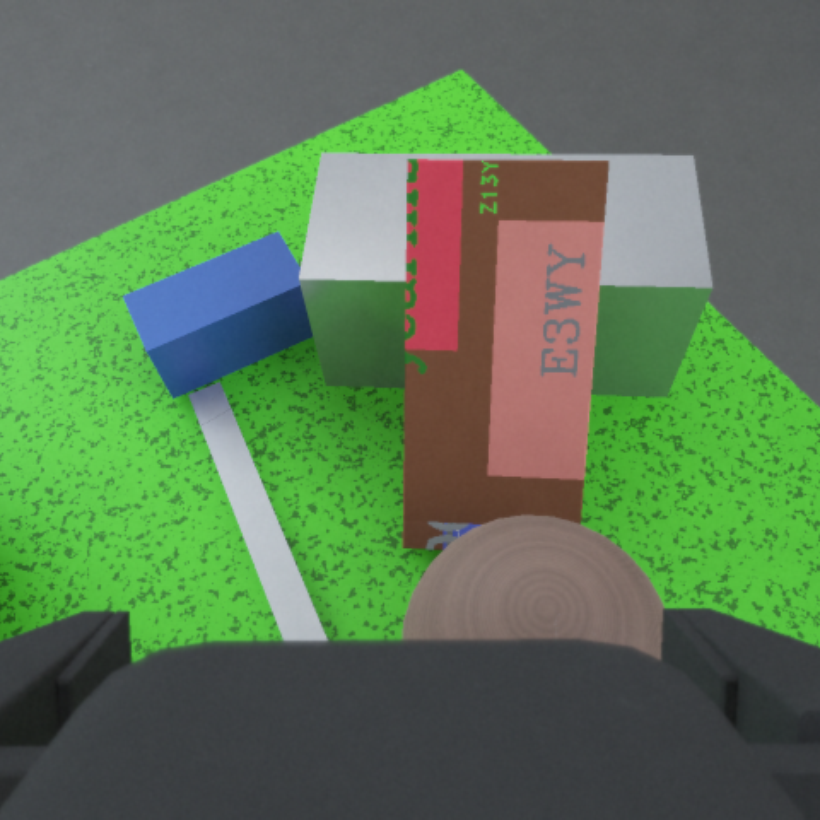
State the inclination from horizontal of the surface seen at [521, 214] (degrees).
47
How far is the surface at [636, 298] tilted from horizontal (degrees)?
90
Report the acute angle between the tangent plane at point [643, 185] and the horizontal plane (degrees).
0
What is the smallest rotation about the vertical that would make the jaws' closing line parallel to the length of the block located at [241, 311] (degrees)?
27
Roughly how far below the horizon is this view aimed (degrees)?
59
